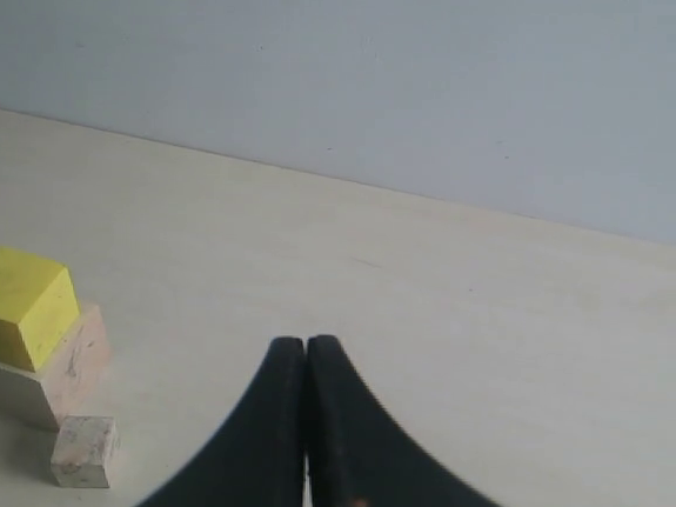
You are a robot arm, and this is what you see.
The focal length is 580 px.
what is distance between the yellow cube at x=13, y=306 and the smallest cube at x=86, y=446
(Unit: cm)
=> 12.1cm.
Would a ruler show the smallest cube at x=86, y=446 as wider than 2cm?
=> Yes.
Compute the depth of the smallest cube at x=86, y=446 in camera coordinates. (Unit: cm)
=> 44.0cm.
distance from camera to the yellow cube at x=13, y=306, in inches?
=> 16.1in.
